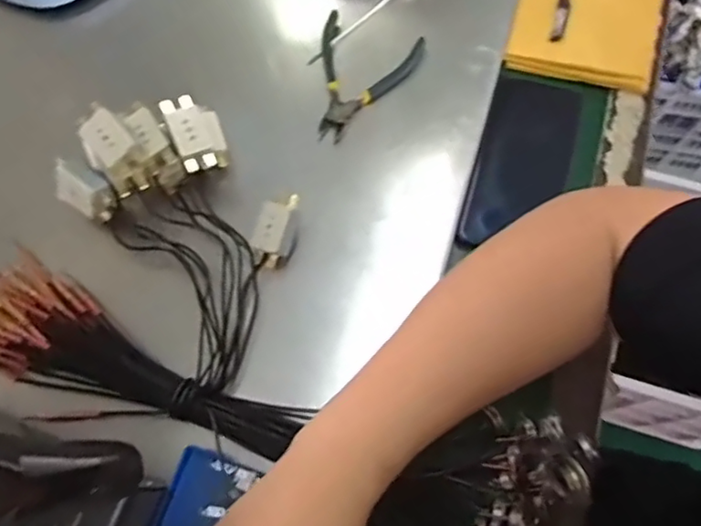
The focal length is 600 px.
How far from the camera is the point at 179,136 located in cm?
45.9

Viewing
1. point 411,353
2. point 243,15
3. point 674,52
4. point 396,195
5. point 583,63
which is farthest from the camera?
point 674,52

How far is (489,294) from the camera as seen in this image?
1.145ft

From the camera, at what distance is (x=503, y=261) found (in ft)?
1.16

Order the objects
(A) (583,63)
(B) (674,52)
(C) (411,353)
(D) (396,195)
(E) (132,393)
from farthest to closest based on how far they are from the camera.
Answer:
(B) (674,52) → (A) (583,63) → (D) (396,195) → (E) (132,393) → (C) (411,353)

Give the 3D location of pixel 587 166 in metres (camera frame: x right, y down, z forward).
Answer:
(0.205, -0.083, 0.519)

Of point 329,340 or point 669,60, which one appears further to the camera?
point 669,60

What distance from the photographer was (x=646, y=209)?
34.8cm

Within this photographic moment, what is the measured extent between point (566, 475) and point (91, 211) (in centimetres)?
37.0

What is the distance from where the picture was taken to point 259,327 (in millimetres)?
467

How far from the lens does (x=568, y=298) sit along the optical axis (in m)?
0.34

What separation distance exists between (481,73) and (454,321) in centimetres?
27.6

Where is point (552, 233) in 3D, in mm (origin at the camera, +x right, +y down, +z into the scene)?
(119, -17, 354)

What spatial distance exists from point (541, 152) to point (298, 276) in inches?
9.13

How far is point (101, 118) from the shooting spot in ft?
1.44

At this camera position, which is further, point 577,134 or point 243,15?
point 243,15

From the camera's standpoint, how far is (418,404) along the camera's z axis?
1.072ft

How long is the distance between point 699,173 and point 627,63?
96.3 cm

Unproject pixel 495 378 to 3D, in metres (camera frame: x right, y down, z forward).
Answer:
(0.081, 0.065, 0.337)

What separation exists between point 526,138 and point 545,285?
21.0 centimetres

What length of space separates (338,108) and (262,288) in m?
0.17

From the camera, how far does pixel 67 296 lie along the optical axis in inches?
18.38
